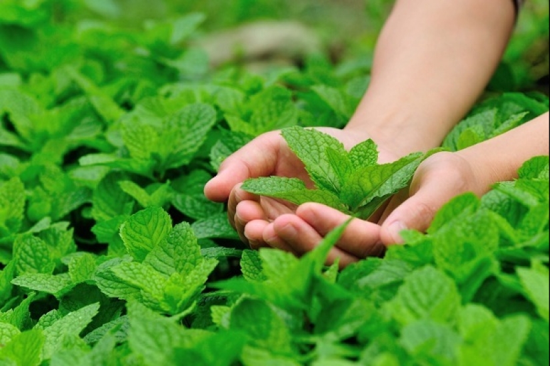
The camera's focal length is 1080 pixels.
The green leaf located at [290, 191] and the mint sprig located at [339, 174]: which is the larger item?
The mint sprig.
